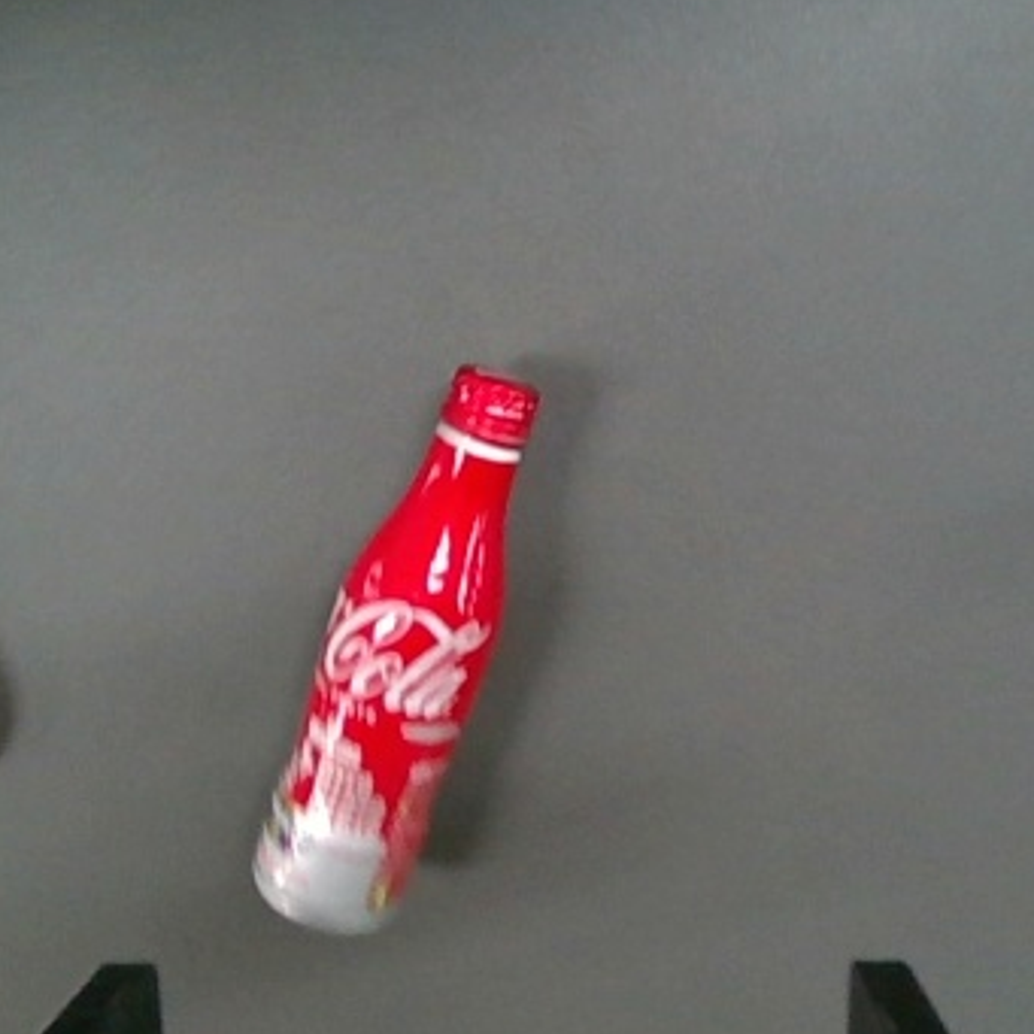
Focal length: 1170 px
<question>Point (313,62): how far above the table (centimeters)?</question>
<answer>0.0</answer>
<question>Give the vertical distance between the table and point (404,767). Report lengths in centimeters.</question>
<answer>5.1</answer>
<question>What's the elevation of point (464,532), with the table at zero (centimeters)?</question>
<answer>4.3</answer>
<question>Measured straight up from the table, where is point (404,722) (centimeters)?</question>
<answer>5.3</answer>
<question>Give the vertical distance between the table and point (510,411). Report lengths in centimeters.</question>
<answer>3.7</answer>
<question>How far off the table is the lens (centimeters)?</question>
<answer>38.7</answer>
